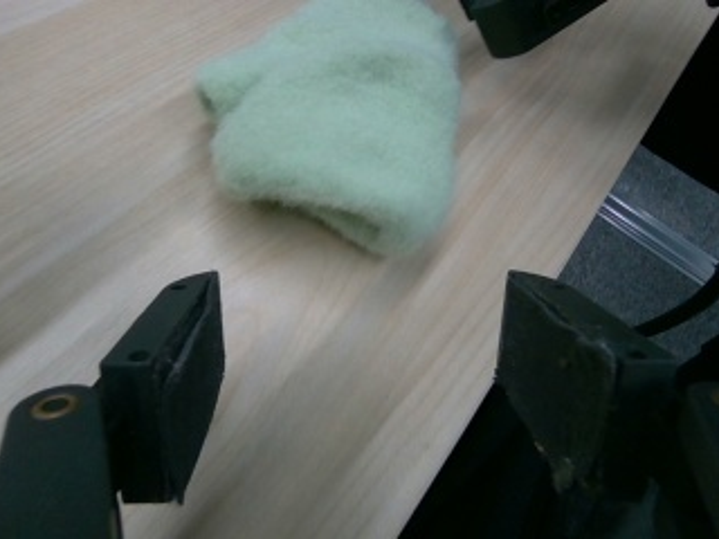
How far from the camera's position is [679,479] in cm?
6.4

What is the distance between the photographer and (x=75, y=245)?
0.418ft

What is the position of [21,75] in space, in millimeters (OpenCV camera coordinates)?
(-109, -62, 148)

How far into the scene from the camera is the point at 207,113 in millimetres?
162

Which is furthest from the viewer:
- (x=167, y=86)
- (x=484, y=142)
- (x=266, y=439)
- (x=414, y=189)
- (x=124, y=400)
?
(x=484, y=142)

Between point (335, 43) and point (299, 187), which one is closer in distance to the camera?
point (299, 187)

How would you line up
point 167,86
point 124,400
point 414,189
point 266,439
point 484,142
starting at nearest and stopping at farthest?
point 124,400, point 266,439, point 414,189, point 167,86, point 484,142

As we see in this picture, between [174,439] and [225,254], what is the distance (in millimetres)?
77

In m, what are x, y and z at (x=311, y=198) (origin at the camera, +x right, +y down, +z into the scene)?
(-0.013, -0.019, 0.130)

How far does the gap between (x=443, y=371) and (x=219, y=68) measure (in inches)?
4.48

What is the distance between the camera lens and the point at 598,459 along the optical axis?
0.232 ft

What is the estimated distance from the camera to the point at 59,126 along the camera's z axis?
14.4 centimetres

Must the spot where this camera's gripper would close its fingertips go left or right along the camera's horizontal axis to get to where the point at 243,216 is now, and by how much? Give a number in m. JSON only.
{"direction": "left", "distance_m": 0.037}

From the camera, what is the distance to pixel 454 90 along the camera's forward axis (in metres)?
0.170

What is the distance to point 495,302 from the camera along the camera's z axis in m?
0.157

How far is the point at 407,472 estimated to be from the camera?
0.124 metres

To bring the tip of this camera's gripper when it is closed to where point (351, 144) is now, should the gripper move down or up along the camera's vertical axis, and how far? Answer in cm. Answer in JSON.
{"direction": "up", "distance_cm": 4.4}

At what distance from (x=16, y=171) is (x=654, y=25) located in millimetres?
310

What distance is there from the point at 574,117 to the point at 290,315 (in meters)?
0.156

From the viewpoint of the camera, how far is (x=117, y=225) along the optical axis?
0.134 m

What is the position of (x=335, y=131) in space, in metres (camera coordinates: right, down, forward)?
(-0.007, -0.040, 0.142)

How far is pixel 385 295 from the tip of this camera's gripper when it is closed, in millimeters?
34

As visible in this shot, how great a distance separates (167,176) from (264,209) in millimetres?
31

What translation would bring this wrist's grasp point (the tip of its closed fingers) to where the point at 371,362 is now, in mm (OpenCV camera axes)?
(2, 18, 22)

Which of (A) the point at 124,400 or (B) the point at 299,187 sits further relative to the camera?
(B) the point at 299,187

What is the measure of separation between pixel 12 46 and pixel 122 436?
15.5 centimetres

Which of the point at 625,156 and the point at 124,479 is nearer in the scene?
the point at 124,479
